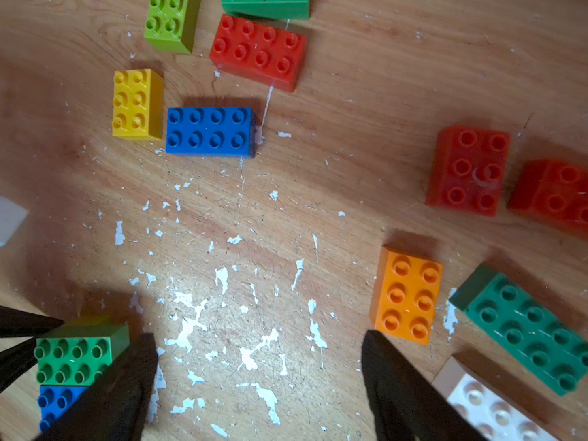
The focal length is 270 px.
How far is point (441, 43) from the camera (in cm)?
18.5
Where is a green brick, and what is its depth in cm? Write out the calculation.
Pixel: (553, 352)
Opposite edges: (508, 351), (544, 308)
Size in the image = √((544 - 508)² + (351 - 308)²) = 56 px
Real size ≈ 3.0 cm
Depth = focal length × real size / size in the image = 270 × 3.0 / 56 = 14.5 cm
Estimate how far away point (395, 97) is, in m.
0.191
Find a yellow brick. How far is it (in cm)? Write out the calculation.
Pixel: (137, 112)
Opposite edges: (113, 104), (163, 105)
Size in the image = √((163 - 113)² + (105 - 104)²) = 50 px
Real size ≈ 3.9 cm
Depth = focal length × real size / size in the image = 270 × 3.9 / 50 = 21.1 cm
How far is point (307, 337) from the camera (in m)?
0.199
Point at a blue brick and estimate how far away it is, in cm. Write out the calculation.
Pixel: (213, 131)
Opposite edges: (167, 129), (253, 132)
Size in the image = √((253 - 167)² + (132 - 129)²) = 86 px
Real size ≈ 6.6 cm
Depth = focal length × real size / size in the image = 270 × 6.6 / 86 = 20.7 cm
